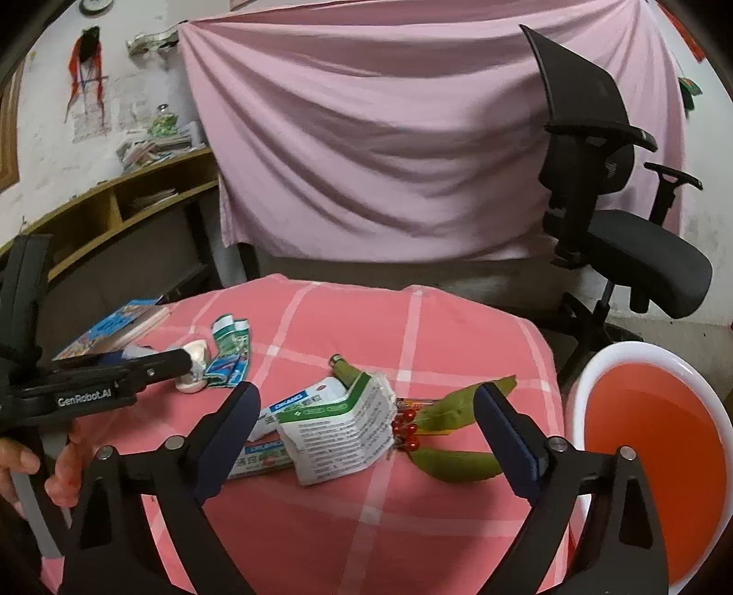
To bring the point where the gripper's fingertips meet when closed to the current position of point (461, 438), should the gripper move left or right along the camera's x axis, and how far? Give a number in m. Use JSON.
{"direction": "right", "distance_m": 0.055}

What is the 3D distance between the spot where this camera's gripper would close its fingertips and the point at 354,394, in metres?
0.036

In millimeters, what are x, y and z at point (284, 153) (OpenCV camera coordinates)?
(-262, -505, 810)

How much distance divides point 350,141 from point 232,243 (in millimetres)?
595

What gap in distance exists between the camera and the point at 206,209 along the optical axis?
1.098m

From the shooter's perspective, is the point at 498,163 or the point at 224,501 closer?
the point at 224,501

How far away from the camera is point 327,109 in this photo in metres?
0.700

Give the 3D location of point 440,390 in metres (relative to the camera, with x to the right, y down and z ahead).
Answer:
(0.051, 0.056, 0.174)

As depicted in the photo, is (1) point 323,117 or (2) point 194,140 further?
(2) point 194,140

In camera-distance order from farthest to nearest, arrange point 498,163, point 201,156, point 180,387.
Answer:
point 201,156 > point 498,163 > point 180,387

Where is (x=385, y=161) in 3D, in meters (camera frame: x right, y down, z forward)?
(0.067, -0.436, 0.775)

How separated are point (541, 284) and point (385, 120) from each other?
0.809 m

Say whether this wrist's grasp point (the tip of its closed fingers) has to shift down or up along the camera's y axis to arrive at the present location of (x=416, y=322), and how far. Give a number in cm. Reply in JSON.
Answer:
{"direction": "up", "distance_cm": 2.3}

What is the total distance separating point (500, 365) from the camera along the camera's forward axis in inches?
7.23

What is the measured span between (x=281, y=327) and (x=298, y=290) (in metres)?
0.047

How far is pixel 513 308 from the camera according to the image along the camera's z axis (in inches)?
39.60

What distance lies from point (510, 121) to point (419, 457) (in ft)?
2.853

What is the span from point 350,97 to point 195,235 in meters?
0.944

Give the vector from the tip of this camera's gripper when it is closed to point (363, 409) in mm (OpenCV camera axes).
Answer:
(-1, 22, 21)

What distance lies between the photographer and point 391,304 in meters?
0.244

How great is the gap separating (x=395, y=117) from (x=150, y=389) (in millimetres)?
843

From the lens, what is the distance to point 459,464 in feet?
0.375

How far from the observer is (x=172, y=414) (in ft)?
0.516

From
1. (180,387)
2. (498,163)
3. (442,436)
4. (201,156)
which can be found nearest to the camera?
(442,436)

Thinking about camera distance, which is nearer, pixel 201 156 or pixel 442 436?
pixel 442 436

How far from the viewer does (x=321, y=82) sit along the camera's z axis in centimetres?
66.9

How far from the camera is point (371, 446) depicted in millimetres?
133
